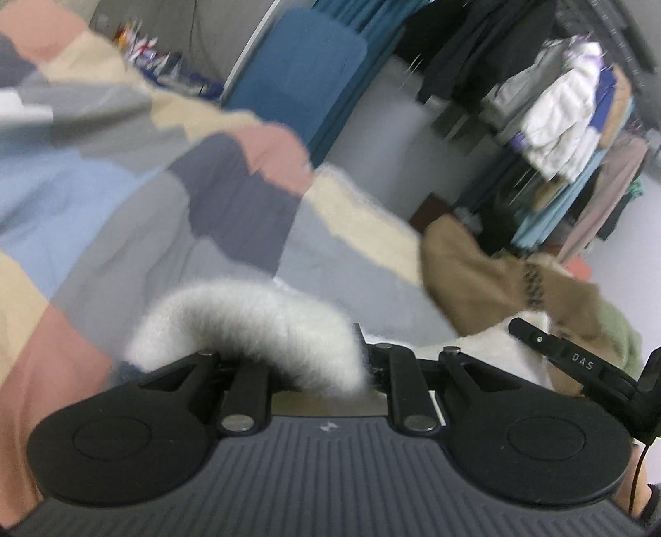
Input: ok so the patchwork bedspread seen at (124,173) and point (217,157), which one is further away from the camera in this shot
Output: Point (217,157).
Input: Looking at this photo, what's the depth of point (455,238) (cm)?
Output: Roughly 58 cm.
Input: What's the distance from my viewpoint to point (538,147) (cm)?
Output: Roughly 99 cm.
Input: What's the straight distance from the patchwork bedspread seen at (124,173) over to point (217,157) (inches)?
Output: Roughly 5 in.
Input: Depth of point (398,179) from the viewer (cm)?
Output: Roughly 213 cm.
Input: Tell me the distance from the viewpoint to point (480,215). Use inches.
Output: Roughly 78 in.
